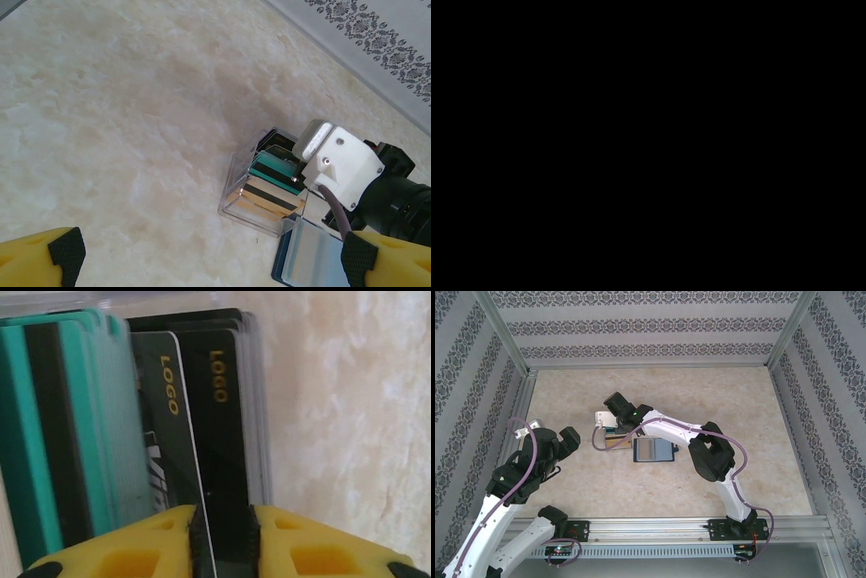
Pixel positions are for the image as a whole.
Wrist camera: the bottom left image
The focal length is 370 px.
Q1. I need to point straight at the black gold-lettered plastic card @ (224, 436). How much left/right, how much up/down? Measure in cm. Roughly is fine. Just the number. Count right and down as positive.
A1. [0, -1]

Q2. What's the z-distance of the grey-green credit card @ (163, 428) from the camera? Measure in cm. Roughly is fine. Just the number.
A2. 10

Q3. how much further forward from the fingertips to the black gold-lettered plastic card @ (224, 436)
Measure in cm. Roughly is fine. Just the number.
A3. 2

